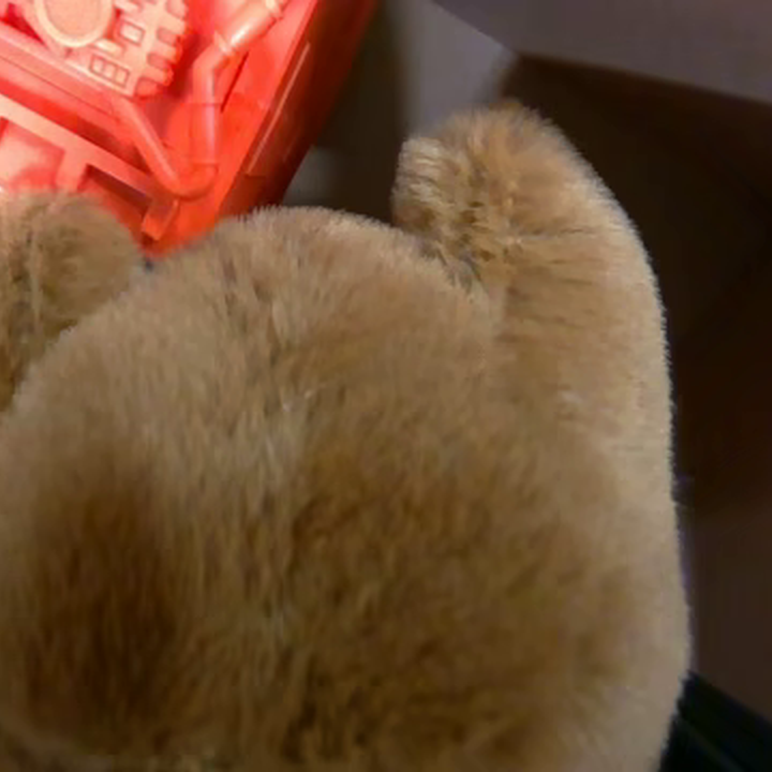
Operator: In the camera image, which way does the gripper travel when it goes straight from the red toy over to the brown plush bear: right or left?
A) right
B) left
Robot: A) right
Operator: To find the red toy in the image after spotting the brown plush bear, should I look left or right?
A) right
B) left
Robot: B) left
